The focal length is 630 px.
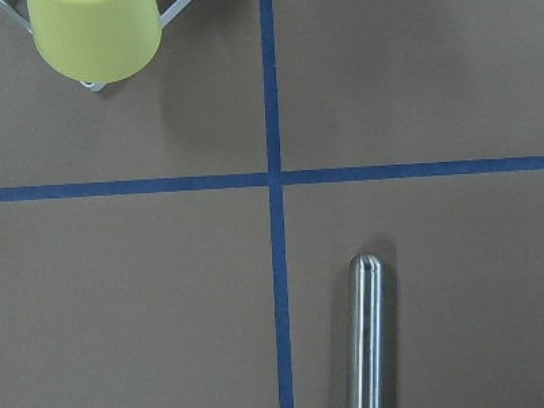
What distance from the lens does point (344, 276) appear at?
1.477 ft

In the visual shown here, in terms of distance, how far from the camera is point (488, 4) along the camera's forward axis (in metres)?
0.457

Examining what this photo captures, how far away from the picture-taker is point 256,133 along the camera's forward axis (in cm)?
46.2

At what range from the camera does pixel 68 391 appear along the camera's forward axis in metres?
0.459

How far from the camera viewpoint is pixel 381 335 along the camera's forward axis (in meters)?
0.430

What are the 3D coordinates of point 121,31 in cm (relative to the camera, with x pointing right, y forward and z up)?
(-8.3, 35.1, 9.5)

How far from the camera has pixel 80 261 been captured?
0.465 m

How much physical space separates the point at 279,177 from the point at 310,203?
0.029m

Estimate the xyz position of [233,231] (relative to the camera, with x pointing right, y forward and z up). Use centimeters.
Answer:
(-2.8, 45.8, -2.0)

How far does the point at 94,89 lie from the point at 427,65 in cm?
24.5

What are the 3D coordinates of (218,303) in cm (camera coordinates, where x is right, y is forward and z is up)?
(-3.8, 45.5, -7.0)

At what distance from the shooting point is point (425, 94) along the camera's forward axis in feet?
1.494

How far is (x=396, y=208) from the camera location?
0.451m

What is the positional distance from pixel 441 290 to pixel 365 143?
0.387ft

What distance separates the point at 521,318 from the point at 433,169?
12.2 cm

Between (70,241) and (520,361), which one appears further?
(70,241)

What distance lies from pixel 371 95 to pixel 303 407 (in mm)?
226

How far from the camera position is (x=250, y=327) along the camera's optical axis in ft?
1.484

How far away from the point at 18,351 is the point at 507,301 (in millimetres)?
346

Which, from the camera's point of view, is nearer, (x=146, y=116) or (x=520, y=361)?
(x=520, y=361)
